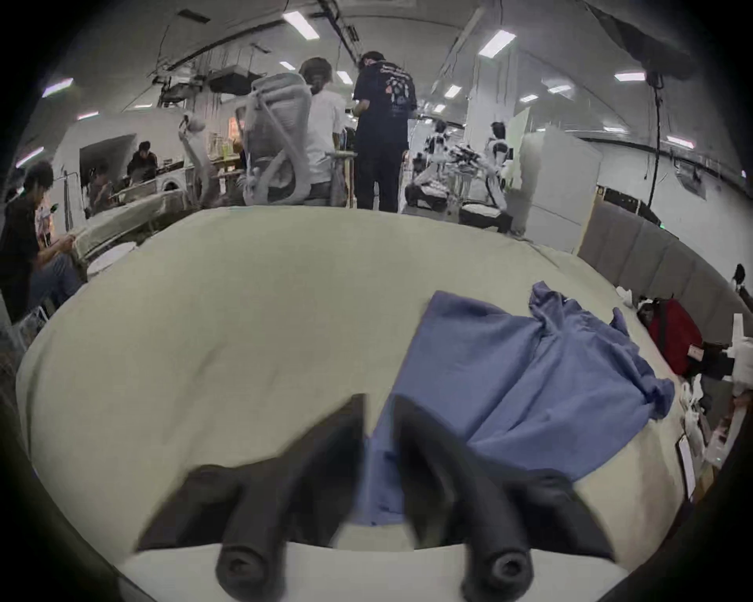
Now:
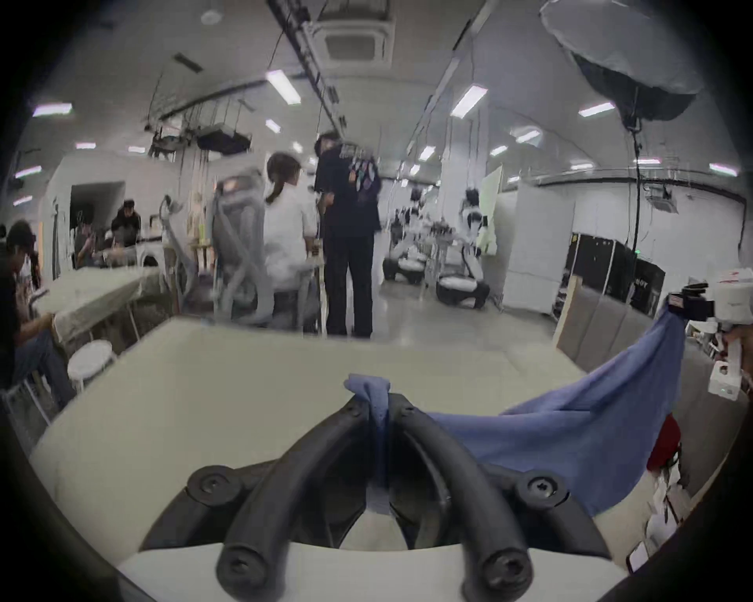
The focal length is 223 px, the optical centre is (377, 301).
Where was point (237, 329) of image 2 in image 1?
[273, 206]
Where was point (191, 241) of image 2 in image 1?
[215, 159]
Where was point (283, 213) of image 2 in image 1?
[319, 113]
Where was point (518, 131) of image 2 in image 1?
[549, 82]
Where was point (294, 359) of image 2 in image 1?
[331, 219]
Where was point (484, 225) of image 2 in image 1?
[509, 158]
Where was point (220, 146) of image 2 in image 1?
[234, 87]
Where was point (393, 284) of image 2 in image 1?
[415, 209]
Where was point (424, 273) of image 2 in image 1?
[447, 203]
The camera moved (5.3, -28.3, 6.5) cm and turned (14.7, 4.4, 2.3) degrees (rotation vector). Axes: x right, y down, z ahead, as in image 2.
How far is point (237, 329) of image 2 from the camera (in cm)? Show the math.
Same point in image 1: (273, 206)
Lens distortion: too large to triangulate
Depth ≈ 82.4 cm
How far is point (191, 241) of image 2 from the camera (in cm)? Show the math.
Same point in image 1: (215, 159)
Lens distortion: too large to triangulate
Depth ≈ 152.0 cm
